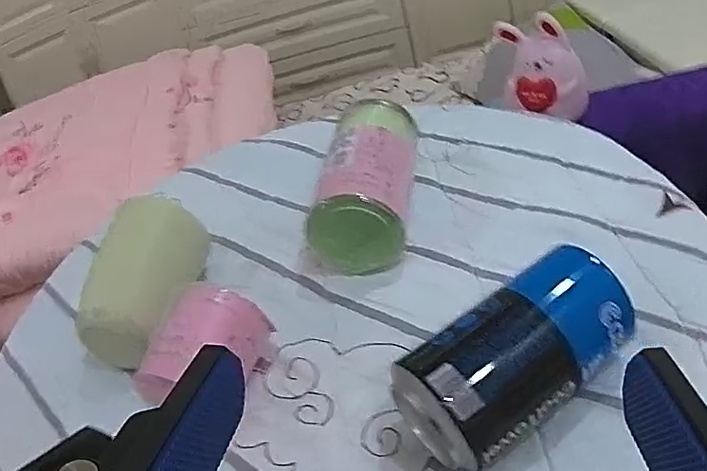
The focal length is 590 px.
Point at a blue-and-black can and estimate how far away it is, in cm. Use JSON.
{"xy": [497, 372], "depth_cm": 24.1}
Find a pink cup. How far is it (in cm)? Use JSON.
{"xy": [207, 317], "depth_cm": 30.2}
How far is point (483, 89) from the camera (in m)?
1.38
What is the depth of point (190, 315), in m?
0.30
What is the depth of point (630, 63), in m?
1.20
